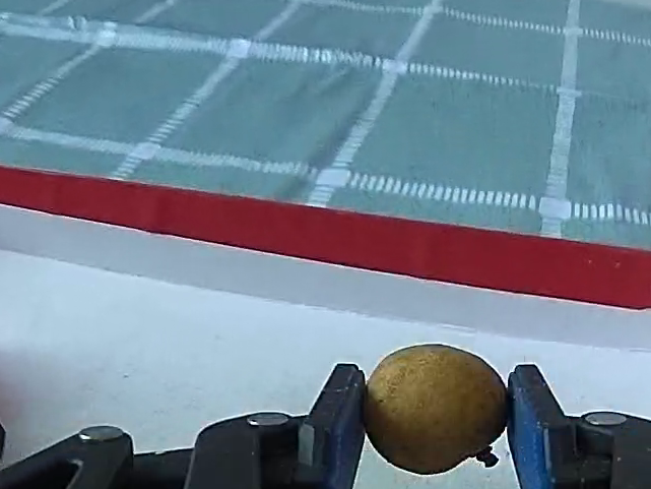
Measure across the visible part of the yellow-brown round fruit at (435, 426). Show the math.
Physical span ≈ 2.4 cm
Opposite edges: (435, 345), (435, 473)
Apparent span = 473 − 345 = 128 px
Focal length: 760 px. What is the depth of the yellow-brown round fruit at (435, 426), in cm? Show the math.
Depth = focal length × physical span ÷ apparent span = 760 × 2.4 ÷ 128 = 14.2 cm
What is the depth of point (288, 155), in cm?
32.6
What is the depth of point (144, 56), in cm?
40.4
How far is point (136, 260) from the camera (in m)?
0.24
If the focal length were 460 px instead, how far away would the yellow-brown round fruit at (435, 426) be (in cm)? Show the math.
Depth = focal length × physical span ÷ apparent span = 460 × 2.4 ÷ 128 = 8.6 cm
